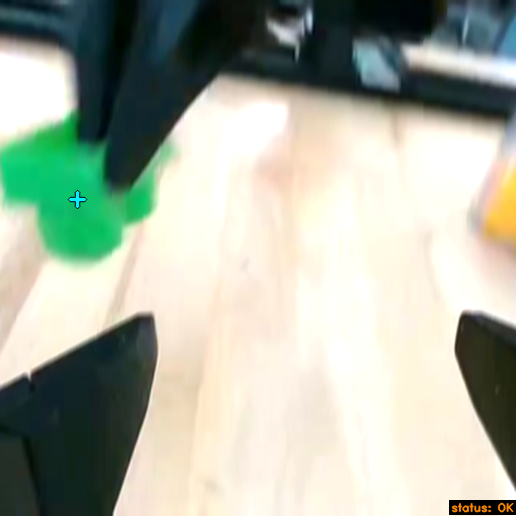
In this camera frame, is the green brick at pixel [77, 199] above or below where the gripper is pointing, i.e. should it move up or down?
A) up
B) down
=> A) up
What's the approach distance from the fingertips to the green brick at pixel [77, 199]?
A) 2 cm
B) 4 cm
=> B) 4 cm
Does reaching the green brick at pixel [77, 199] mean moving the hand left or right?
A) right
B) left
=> B) left
